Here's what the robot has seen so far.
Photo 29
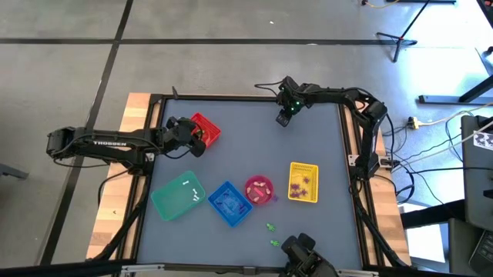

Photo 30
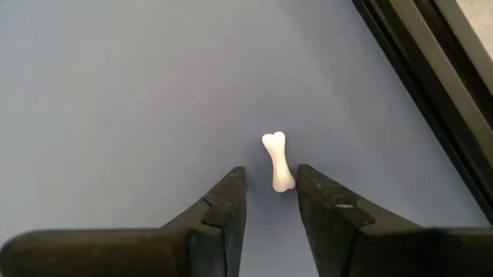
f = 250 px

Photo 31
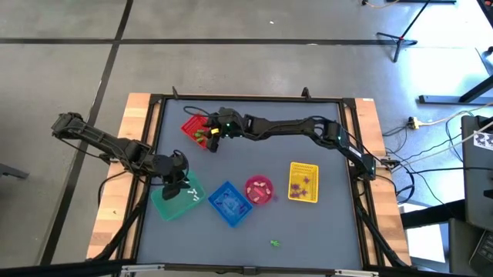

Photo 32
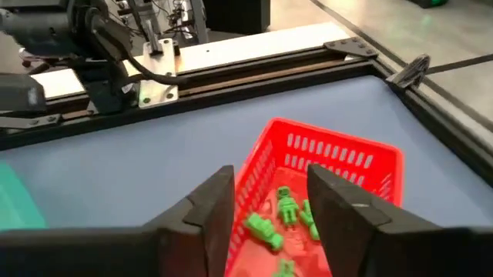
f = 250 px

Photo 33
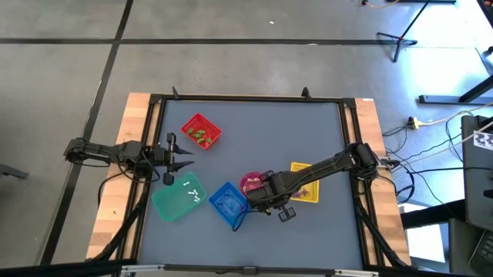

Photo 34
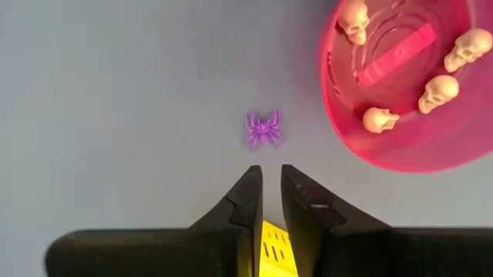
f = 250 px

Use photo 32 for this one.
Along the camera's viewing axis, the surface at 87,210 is 247 millimeters out.
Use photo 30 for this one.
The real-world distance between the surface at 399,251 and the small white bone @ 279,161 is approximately 62 millimeters.
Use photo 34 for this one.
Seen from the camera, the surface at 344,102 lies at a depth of 153 millimeters.
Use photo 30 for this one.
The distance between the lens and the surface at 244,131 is 105 millimeters.
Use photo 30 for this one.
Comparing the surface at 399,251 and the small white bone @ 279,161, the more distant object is the small white bone @ 279,161.
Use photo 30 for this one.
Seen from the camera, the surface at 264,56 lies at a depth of 104 millimeters.
